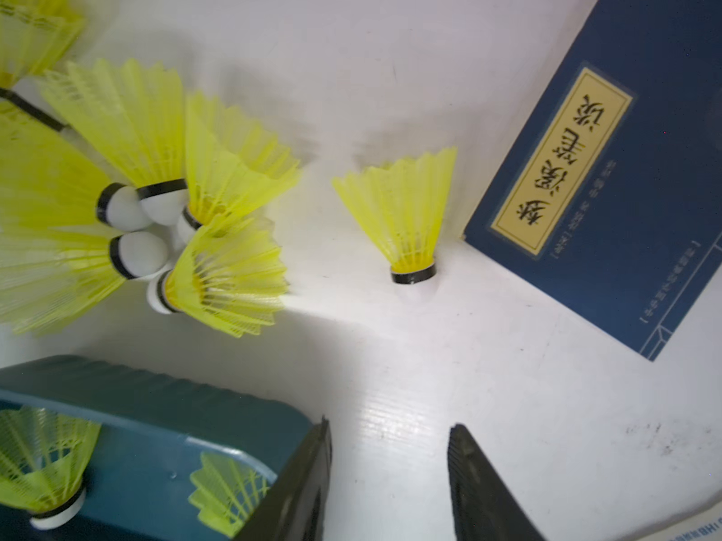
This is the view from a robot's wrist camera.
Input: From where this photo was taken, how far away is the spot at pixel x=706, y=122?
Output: Close to 148 mm.
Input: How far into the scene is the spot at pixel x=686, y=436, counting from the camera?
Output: Close to 168 mm.
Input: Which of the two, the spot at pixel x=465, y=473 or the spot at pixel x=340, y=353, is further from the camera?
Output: I think the spot at pixel x=340, y=353.
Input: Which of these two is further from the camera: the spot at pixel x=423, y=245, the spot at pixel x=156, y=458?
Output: The spot at pixel x=156, y=458 lies farther out.
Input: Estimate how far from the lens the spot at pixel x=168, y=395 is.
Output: It's roughly 185 mm from the lens.
